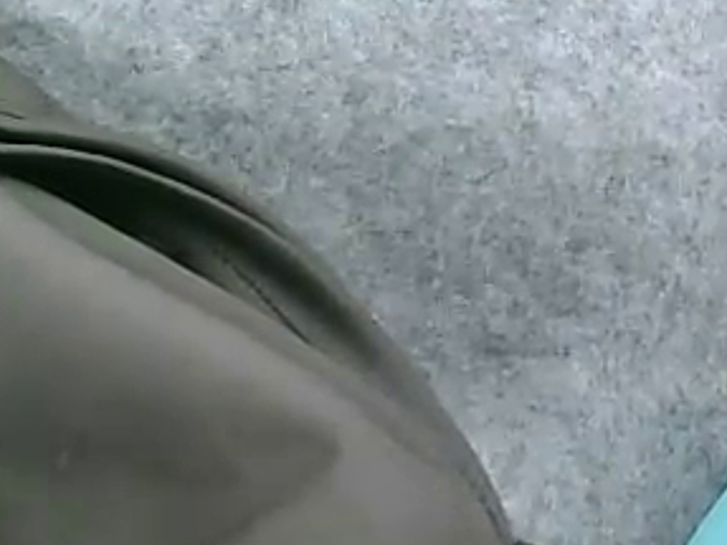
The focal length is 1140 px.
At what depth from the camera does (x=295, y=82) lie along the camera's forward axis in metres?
0.30

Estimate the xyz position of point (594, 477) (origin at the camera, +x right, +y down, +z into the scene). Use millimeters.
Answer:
(61, 55, 301)

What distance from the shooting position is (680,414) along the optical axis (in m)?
0.30

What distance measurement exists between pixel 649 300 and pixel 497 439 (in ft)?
0.19

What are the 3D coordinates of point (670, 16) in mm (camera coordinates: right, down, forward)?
(83, -70, 311)

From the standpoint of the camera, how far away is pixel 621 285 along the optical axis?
0.30 m

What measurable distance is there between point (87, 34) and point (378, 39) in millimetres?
69

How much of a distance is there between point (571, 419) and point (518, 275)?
4.1 cm

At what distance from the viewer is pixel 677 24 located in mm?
311

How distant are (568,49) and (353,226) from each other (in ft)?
0.25

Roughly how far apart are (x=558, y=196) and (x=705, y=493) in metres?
0.09

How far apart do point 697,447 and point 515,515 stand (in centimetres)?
5.5

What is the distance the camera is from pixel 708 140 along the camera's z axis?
310 millimetres

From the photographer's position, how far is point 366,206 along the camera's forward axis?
29.9 centimetres

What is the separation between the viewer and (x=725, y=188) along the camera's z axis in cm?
31.0

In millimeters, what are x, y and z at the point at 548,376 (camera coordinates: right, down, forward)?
(49, 27, 301)

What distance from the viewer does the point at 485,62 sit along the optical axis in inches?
11.98

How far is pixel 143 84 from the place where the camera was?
295 millimetres
